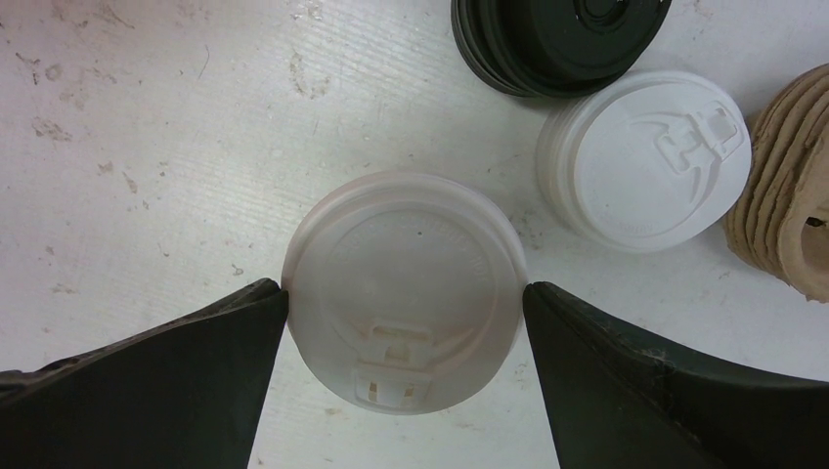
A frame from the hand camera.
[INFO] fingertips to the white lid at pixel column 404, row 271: 1.0 centimeters
